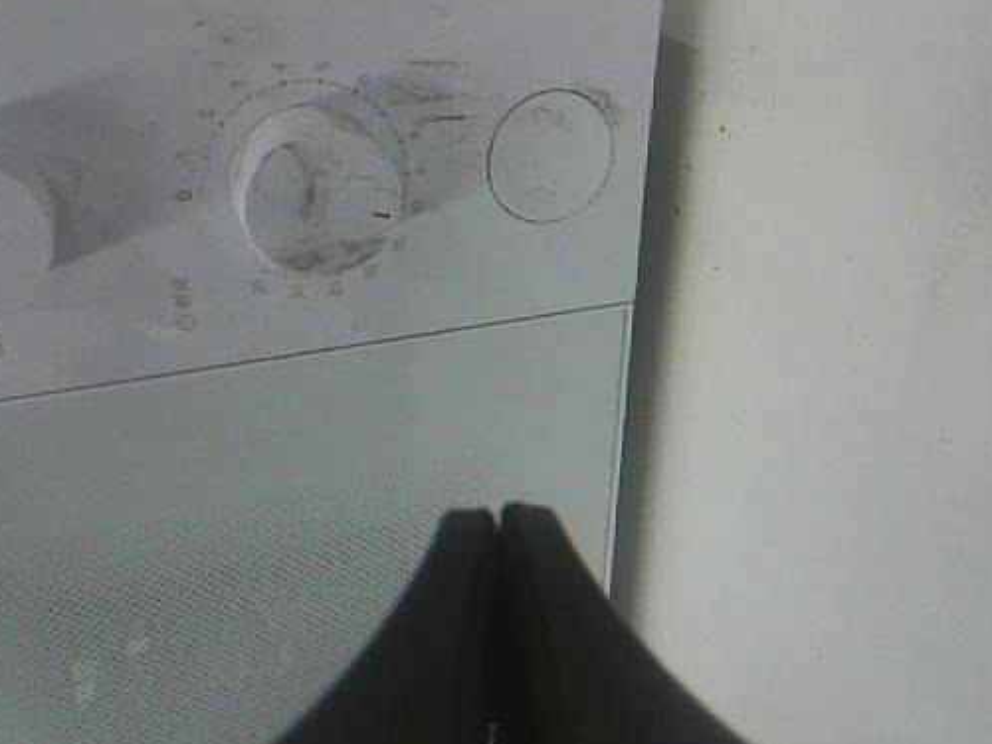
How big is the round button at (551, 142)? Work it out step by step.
Actual size ≈ 3.4 cm
Opposite edges: (551, 92), (551, 220)
Size in the image = 220 - 92 = 128 px
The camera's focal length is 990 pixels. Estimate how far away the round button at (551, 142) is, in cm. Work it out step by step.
Distance = focal length · actual size / size in the image = 990 · 3.4 / 128 = 26.3 cm
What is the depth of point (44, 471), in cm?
24.9
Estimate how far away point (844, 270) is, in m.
0.226
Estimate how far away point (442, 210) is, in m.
0.255
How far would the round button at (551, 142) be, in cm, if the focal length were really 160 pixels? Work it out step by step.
Distance = focal length · actual size / size in the image = 160 · 3.4 / 128 = 4.2 cm
